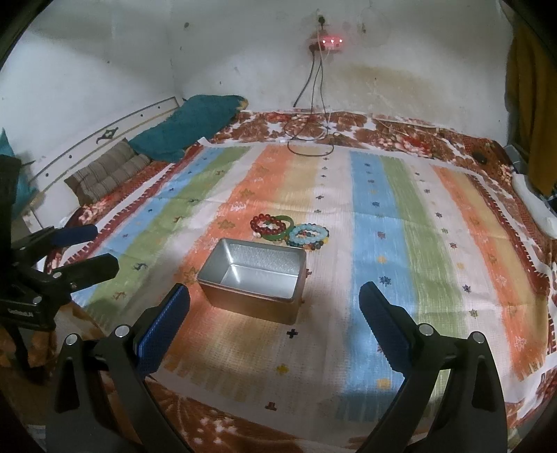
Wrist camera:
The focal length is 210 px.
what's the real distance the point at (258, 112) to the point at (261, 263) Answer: They're about 100.0 cm apart.
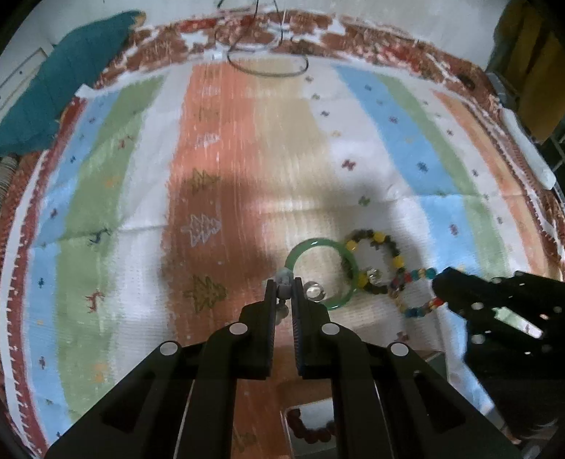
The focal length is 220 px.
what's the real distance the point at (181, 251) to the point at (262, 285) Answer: They're about 8.9 cm apart.
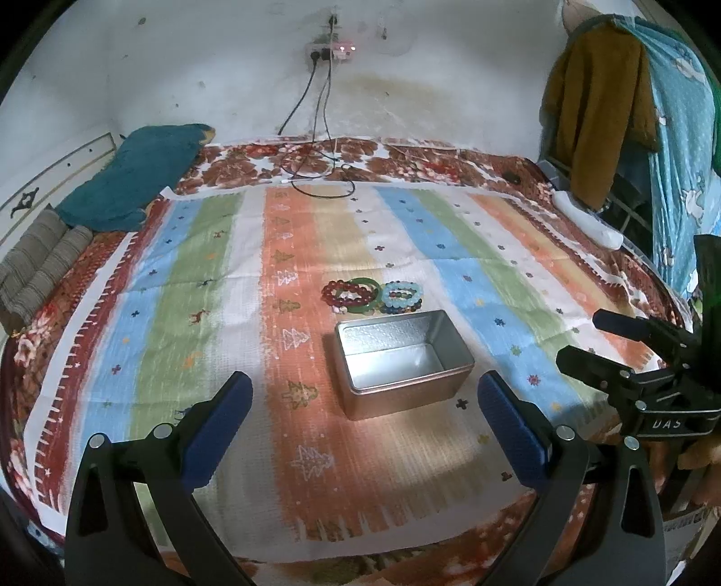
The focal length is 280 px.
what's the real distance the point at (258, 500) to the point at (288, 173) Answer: They're about 84.3 cm apart.
